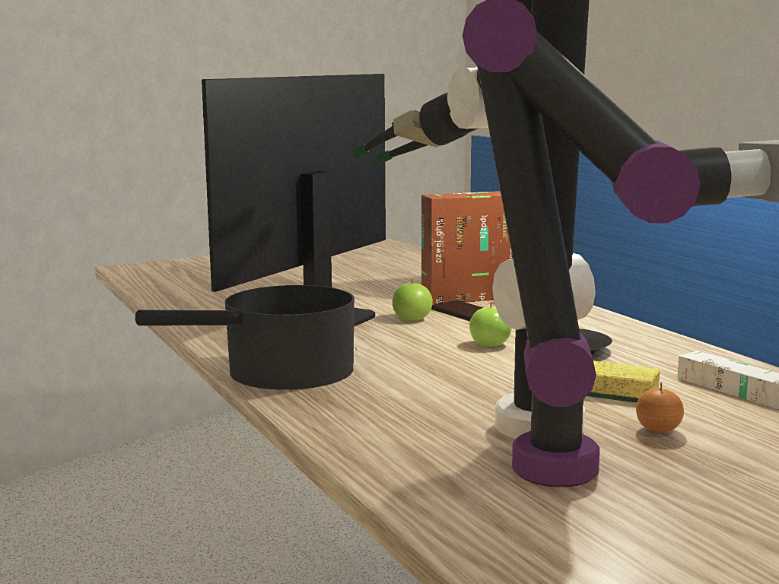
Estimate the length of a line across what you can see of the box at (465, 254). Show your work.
Actual size ≈ 21.7 cm
Opposite edges: (463, 193), (468, 301)
Size in pixels = √((468 − 463)² + (301 − 193)²) = 108 px
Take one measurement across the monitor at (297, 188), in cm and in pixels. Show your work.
Actual size ≈ 33.1 cm
Opposite edges: (293, 77), (300, 265)
Size in pixels = √((300 − 293)² + (265 − 77)²) = 188 px
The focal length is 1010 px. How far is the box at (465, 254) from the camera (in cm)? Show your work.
Depth = focal length × actual size ÷ size in pixels = 1010 × 21.7 ÷ 108 = 202.9 cm
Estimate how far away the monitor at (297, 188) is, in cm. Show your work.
Depth = focal length × actual size ÷ size in pixels = 1010 × 33.1 ÷ 188 = 177.8 cm
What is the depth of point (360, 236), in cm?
197.9
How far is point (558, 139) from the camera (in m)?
1.204
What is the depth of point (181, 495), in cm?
338.7
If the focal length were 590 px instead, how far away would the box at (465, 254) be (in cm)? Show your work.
Depth = focal length × actual size ÷ size in pixels = 590 × 21.7 ÷ 108 = 118.5 cm
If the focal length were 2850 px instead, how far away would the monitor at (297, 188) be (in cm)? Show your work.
Depth = focal length × actual size ÷ size in pixels = 2850 × 33.1 ÷ 188 = 501.8 cm
